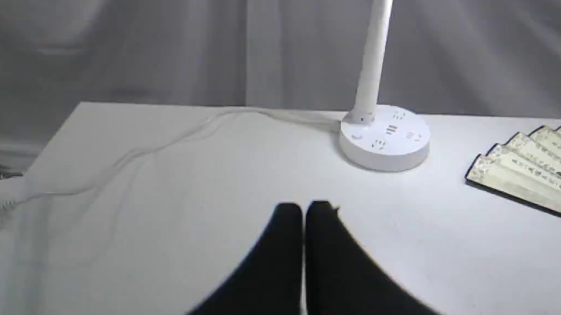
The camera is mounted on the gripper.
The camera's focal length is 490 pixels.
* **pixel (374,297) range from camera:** 3 inches
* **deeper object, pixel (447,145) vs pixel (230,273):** Pixel (447,145)
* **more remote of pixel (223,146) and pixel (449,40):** Pixel (449,40)
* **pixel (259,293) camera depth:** 3 inches
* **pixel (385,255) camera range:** 25 inches
